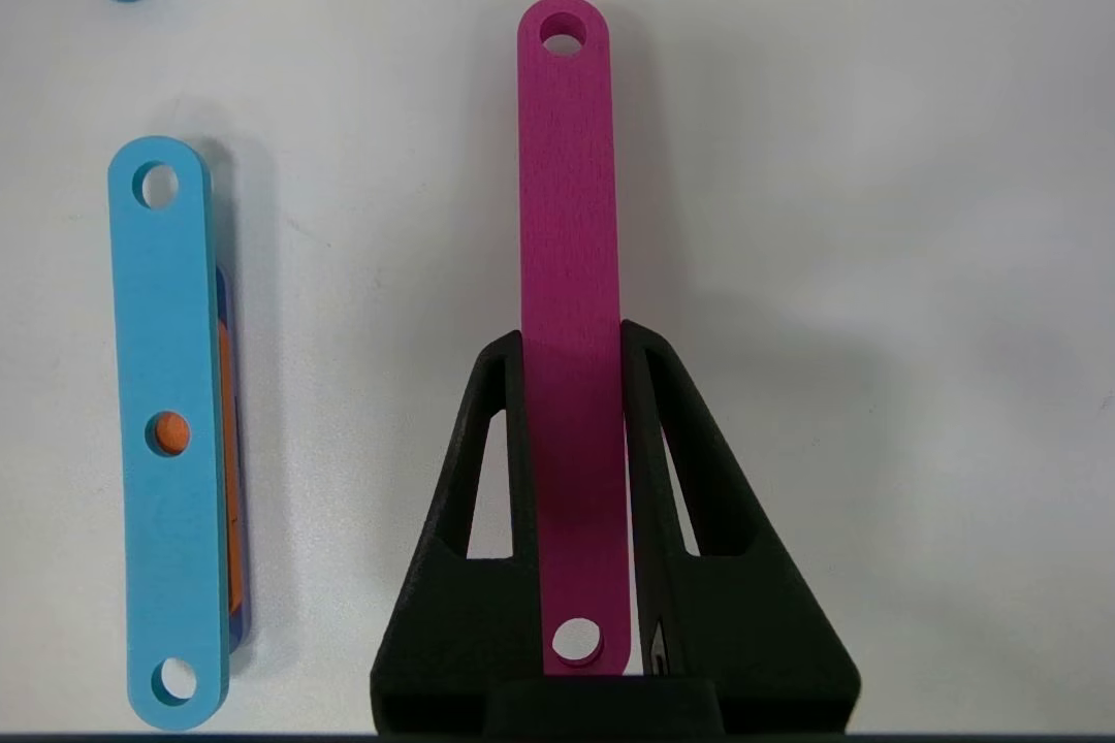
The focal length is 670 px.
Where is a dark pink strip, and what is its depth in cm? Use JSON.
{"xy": [573, 259], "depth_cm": 12.6}
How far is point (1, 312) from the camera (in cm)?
14.9
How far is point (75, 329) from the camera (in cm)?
14.8
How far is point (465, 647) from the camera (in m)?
0.076
